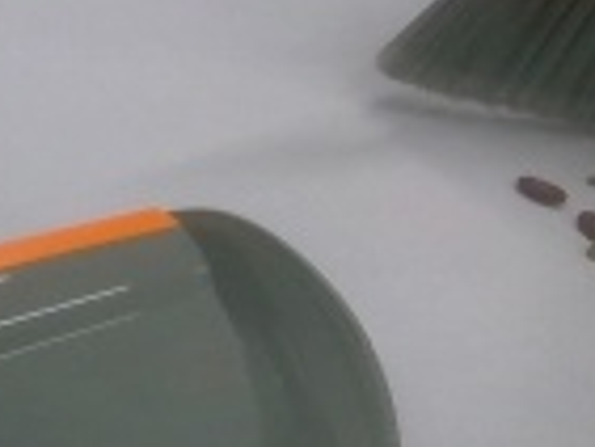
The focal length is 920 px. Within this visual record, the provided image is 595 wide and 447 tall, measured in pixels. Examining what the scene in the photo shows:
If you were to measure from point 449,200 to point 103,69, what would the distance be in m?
0.136

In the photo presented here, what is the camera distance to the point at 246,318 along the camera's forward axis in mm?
245

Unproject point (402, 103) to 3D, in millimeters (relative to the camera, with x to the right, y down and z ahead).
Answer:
(39, -45, 369)

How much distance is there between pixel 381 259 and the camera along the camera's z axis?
11.23 inches

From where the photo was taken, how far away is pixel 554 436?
0.240m

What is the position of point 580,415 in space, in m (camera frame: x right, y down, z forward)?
(0.072, 0.051, 0.248)

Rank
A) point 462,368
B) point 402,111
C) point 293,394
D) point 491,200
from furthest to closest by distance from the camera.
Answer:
point 402,111
point 491,200
point 462,368
point 293,394

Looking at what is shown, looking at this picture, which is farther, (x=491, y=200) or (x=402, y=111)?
(x=402, y=111)

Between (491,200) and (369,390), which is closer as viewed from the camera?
(369,390)

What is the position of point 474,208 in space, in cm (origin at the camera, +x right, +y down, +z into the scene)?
(5.7, -0.4, 31.9)

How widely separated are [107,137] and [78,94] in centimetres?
2.8

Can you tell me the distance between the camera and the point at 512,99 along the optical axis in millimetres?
378

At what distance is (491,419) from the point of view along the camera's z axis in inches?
9.41

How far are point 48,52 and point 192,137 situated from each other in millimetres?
73

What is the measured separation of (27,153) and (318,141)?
0.104 m

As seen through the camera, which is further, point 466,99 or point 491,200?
point 466,99

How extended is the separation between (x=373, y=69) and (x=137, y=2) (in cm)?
10.5

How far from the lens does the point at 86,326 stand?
22.9cm

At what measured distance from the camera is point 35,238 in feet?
0.824

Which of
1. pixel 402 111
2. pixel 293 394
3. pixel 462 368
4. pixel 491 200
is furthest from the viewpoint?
pixel 402 111

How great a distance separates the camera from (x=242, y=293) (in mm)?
249

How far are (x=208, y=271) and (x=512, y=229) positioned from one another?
11.1cm

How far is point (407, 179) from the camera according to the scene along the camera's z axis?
32.6 cm
